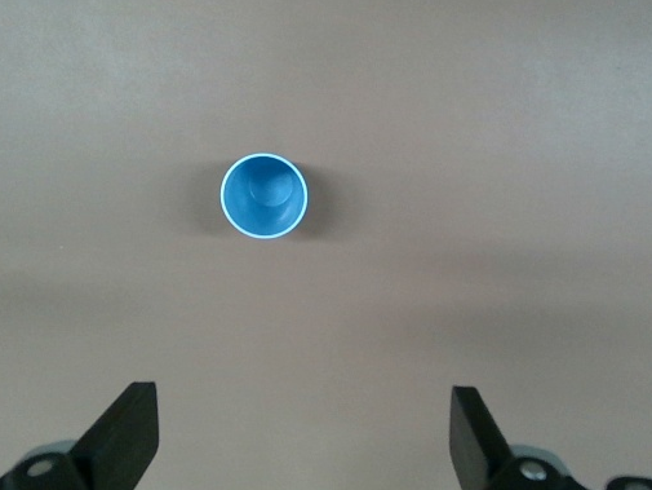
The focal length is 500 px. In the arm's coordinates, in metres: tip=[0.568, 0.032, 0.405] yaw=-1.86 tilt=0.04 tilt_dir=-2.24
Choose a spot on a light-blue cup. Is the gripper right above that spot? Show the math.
Light-blue cup: at (265, 195)
Spot straight below the gripper: (316, 220)
Gap right in the image ~ -0.057 m
Gap up in the image ~ 0.029 m
Image right, in the arm's axes = (cos(yaw), sin(yaw)) = (cos(-1.86), sin(-1.86)) = (-0.285, -0.958)
Image up, in the arm's axes = (-sin(yaw), cos(yaw)) = (0.958, -0.285)
Move = gap right * image right + gap up * image up = -0.057 * (-0.285, -0.958) + 0.029 * (0.958, -0.285) = (0.044, 0.046) m
Goal = tip + move = (0.568, 0.032) + (0.044, 0.046) = (0.612, 0.078) m
Length of the move = sqrt(0.044**2 + 0.046**2) = 0.064 m
Lined up (within 0.02 m)? 0.064 >= 0.02, so no
